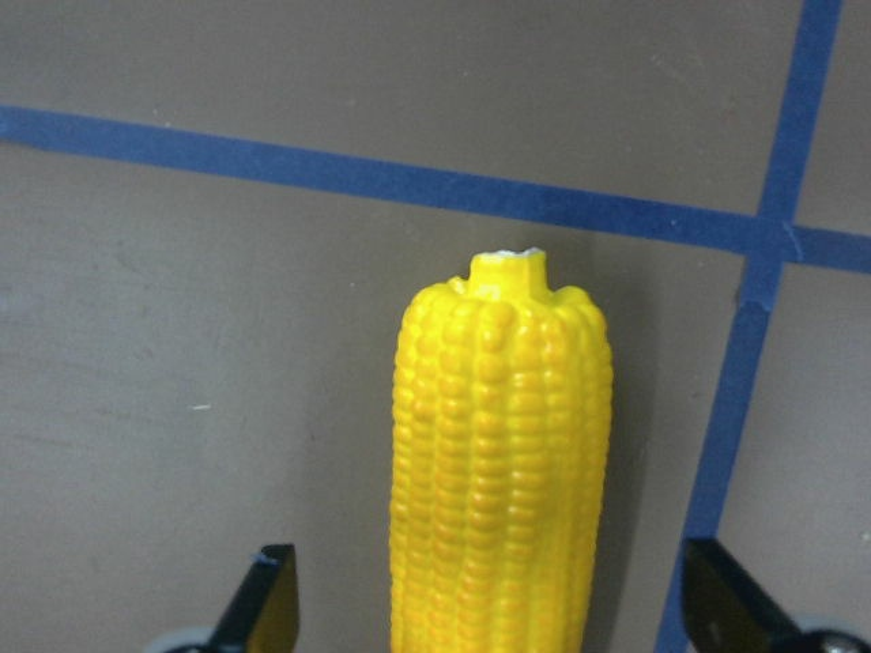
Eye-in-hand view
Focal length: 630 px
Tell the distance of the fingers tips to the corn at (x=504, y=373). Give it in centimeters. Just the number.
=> 5.8
